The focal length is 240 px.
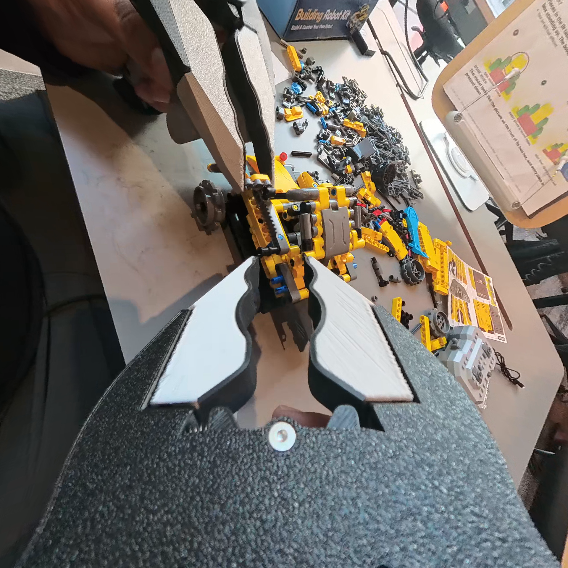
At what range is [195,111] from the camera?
0.14 meters

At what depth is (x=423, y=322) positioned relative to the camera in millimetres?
320

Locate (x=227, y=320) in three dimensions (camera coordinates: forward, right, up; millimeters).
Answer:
(88, -21, -14)

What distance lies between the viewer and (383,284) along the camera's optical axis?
0.30m

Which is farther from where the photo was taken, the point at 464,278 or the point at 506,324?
the point at 506,324

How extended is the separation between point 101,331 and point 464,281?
1.728ft

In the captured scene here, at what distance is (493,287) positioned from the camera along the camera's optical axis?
0.47m

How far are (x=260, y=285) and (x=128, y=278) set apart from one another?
0.320ft

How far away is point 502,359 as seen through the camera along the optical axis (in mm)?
378

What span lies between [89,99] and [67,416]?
26.4 cm

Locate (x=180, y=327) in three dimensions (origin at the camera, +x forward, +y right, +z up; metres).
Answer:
(0.085, -0.037, -0.015)

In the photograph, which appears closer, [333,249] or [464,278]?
[333,249]

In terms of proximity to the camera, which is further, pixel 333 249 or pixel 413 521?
pixel 333 249

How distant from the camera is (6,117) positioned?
245 mm

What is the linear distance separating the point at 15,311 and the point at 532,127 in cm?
72.1

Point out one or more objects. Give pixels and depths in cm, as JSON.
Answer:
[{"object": "dark blue box", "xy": [322, 18], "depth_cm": 36.3}]

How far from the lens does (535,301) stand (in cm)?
157.7

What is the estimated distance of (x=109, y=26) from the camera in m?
0.14
